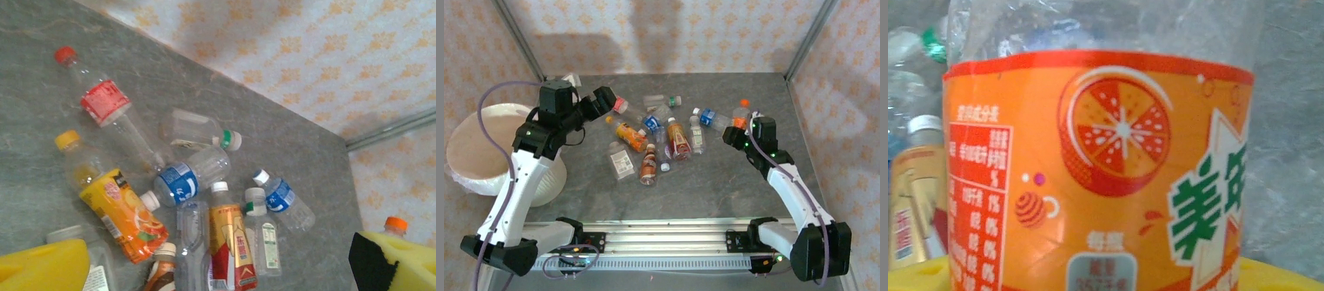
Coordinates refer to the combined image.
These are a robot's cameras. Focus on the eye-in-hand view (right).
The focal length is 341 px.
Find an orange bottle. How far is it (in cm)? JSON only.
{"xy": [1096, 194], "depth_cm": 4.8}
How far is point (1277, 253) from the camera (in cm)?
20.5
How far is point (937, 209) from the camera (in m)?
0.257
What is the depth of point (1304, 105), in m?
0.226
